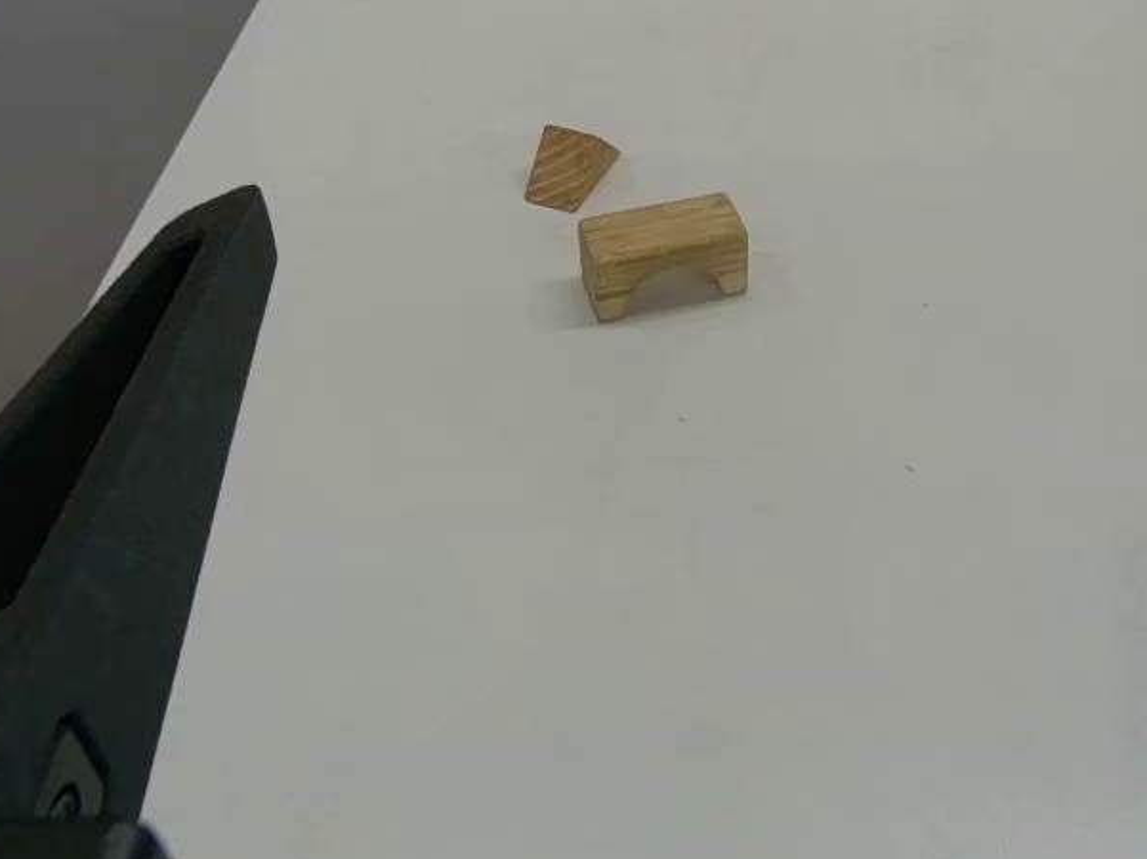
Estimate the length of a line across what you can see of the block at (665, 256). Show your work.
True size ≈ 6.3 cm
Edge pixels: (582, 273), (747, 240)
Size in pixels = √((747 − 582)² + (273 − 240)²) = 168 px
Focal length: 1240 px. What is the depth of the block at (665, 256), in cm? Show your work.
Distance from the camera = focal length × true size ÷ size in pixels = 1240 × 6.3 ÷ 168 = 46.5 cm
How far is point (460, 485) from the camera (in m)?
0.413
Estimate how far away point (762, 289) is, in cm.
48.4
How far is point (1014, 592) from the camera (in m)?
0.375
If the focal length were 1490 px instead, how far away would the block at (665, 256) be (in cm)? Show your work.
Distance from the camera = focal length × true size ÷ size in pixels = 1490 × 6.3 ÷ 168 = 55.9 cm
